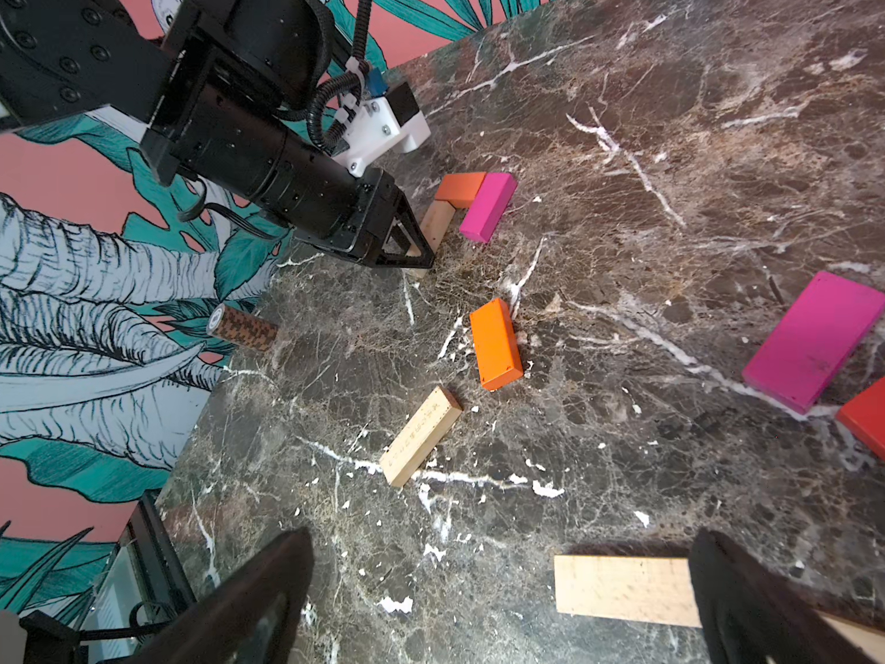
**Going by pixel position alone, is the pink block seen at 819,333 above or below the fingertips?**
above

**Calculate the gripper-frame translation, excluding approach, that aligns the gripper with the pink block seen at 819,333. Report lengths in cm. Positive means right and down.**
14.9, -0.5

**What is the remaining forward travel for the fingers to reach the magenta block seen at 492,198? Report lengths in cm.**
29.8

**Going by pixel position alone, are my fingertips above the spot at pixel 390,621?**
yes

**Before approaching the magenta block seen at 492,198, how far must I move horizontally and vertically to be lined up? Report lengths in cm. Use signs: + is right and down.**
-0.7, -2.9

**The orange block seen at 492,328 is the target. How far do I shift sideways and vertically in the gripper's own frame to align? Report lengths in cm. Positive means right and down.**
-0.5, 4.4

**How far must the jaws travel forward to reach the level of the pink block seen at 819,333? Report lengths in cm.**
9.9

